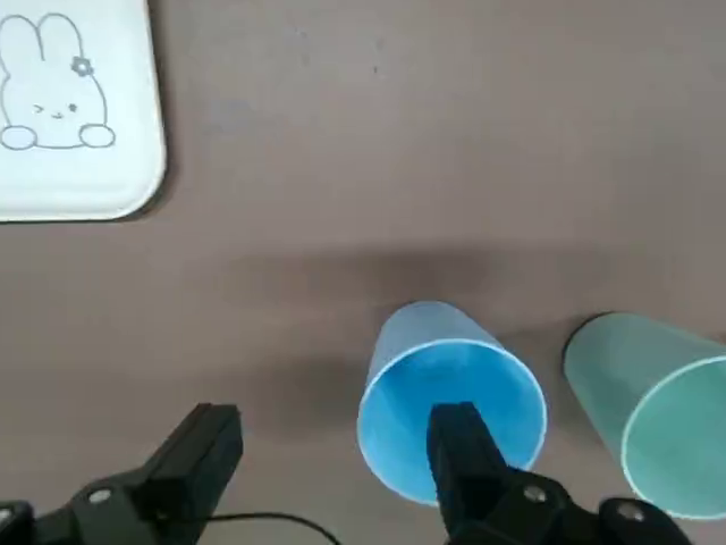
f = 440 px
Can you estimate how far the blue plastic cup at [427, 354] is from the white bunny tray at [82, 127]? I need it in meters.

roughly 0.222 meters

